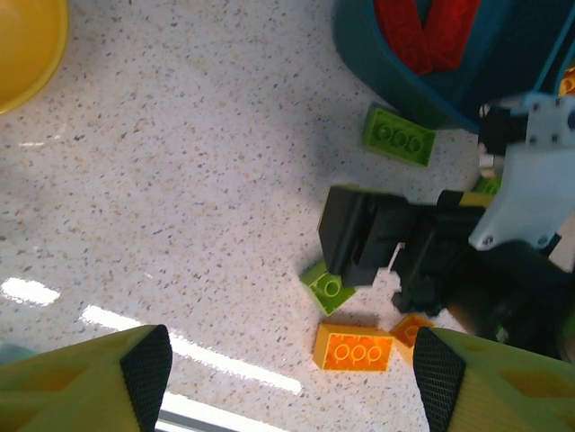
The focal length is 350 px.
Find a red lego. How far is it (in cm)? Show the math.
Position in the image: (450, 17)
Endpoints: (424, 24), (467, 38)
Size in pixels = √((467 - 424)² + (38 - 24)²) = 45 px
Physical size ≈ 3.8 cm
Depth = focal length × physical size / size in pixels = 350 × 3.8 / 45 = 29.6 cm
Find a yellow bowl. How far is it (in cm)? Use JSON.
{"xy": [32, 24], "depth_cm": 20.4}
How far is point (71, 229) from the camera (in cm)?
22.5
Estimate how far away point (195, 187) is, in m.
0.250
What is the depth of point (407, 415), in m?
0.341
